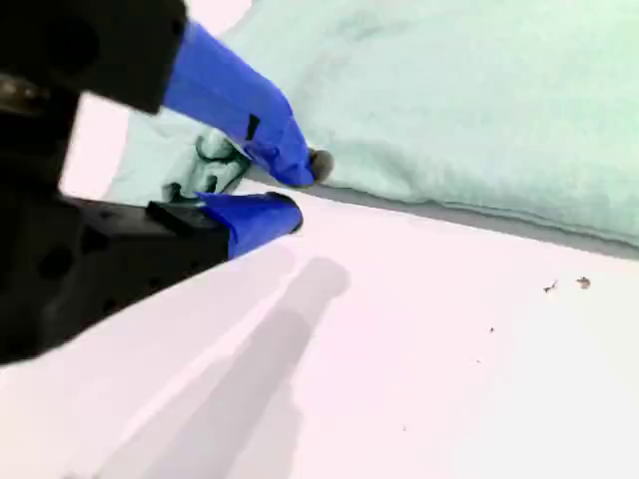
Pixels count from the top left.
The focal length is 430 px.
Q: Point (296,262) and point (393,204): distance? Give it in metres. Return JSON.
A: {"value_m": 0.041}
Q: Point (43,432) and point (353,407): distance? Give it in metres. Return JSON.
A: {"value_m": 0.107}
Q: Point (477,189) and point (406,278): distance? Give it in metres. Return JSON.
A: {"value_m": 0.038}
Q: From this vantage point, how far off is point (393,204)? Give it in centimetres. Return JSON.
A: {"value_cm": 15.1}
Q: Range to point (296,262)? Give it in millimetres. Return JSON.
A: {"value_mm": 150}
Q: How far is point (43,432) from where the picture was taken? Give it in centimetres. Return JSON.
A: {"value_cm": 14.2}
